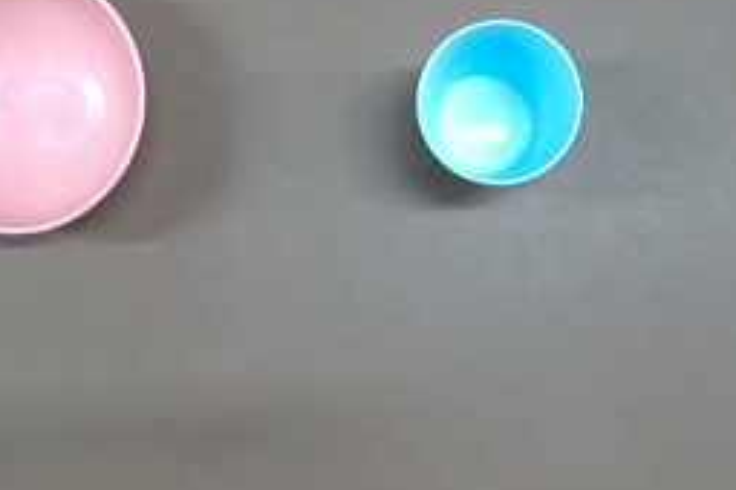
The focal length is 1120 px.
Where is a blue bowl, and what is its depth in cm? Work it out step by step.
Position in the image: (497, 87)
Endpoints: (417, 103), (581, 103)
Size in the image = 581 - 417 = 164 px
Physical size ~ 8.3 cm
Depth = focal length * physical size / size in the image = 1120 * 8.3 / 164 = 56.7 cm
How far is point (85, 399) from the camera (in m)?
0.61
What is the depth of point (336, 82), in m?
0.59
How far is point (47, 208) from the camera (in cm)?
57.5
